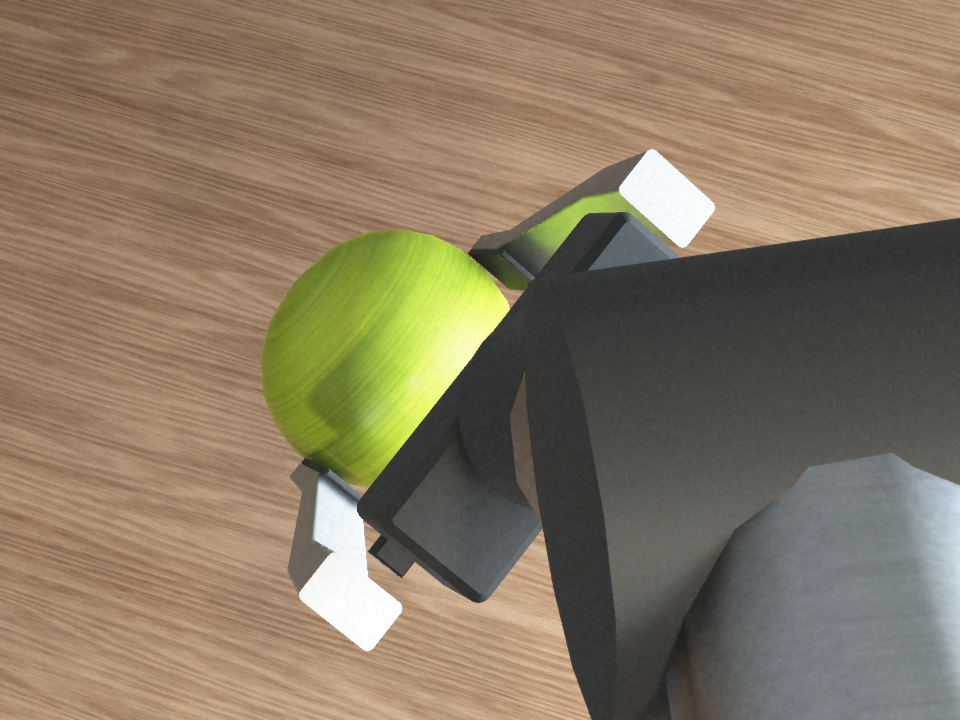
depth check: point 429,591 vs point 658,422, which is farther Point 429,591
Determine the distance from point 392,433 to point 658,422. 0.254 meters
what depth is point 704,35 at 1.054 meters
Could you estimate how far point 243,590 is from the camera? 0.856 meters
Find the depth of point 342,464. 0.576 meters
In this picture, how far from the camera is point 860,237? 0.344 meters
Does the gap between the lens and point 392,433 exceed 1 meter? No
